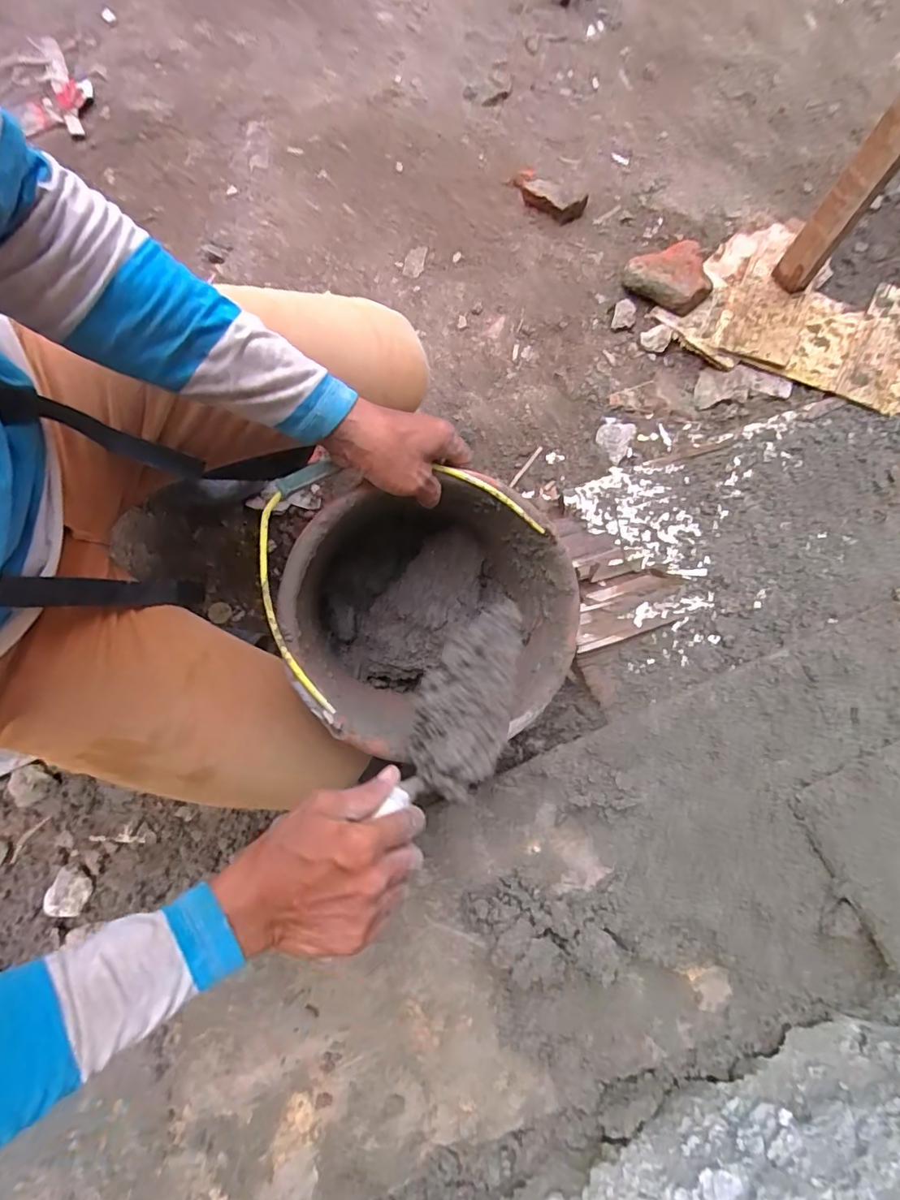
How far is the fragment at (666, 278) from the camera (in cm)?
85.6
